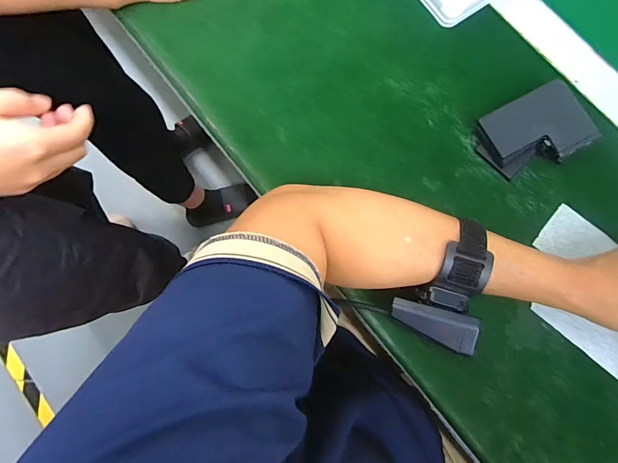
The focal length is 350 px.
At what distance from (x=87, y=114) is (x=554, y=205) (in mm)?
422

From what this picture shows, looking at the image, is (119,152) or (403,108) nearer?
(403,108)

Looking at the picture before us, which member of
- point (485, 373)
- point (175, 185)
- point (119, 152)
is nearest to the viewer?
point (485, 373)

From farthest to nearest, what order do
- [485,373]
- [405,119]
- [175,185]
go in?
[175,185] > [405,119] > [485,373]

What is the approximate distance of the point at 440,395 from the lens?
0.293 meters

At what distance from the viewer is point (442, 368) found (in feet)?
0.962

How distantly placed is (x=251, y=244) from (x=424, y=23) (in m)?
0.294

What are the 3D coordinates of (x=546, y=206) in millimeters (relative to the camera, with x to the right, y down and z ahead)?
(223, -23, 311)

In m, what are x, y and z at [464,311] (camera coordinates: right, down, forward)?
(0.125, 0.064, 0.271)

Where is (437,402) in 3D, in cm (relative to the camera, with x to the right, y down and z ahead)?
(11.3, 14.9, 29.6)

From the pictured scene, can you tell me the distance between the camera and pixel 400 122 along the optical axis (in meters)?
0.332

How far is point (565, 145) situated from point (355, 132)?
18.8 cm

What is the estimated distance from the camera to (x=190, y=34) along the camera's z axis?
0.357 meters

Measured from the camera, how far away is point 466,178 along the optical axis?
0.318m

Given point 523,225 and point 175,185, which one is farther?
point 175,185

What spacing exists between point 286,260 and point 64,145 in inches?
8.00

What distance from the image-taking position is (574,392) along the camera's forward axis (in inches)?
11.26

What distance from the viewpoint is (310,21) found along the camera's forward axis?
0.357 metres

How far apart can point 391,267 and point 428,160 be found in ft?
0.417

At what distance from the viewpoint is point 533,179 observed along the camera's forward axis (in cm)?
31.5

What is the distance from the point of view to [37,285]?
52.1 cm

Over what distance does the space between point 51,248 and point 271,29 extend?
0.440 m

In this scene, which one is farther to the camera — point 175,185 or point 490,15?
point 175,185
